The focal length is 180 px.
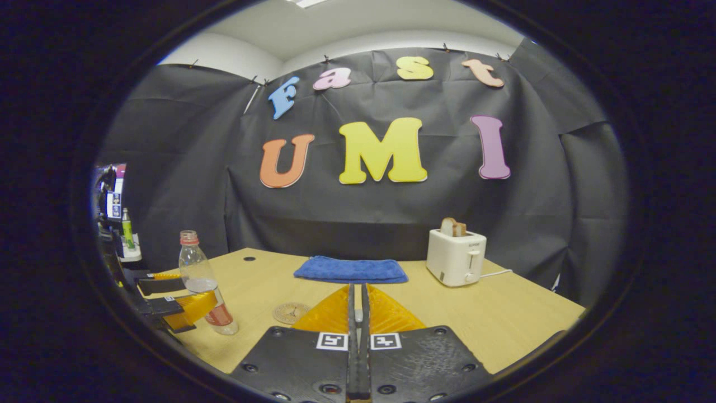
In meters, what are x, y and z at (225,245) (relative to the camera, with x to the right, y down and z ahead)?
(-0.850, 0.201, 0.988)

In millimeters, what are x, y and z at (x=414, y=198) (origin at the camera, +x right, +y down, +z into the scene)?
(229, -87, 675)

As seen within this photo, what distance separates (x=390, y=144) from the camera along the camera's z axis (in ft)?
2.254

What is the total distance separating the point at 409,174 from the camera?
0.673 metres

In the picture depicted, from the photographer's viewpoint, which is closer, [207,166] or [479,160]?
[479,160]

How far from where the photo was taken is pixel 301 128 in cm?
83.7

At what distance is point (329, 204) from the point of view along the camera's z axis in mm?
798

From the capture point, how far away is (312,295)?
46.5cm

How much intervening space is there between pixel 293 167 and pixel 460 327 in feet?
3.111

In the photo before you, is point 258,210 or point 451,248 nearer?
point 451,248

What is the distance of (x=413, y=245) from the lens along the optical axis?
0.715 m

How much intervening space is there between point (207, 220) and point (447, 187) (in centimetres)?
126.3

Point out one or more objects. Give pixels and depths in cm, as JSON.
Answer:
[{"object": "toaster", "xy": [456, 257], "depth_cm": 43.2}, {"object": "folded blue towel", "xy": [351, 270], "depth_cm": 63.9}]

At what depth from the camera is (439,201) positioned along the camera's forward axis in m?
0.641

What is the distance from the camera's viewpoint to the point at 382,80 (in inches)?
26.13

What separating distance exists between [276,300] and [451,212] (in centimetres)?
67.4

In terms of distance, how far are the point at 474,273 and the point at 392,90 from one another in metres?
0.899

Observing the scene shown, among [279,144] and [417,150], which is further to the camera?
[279,144]
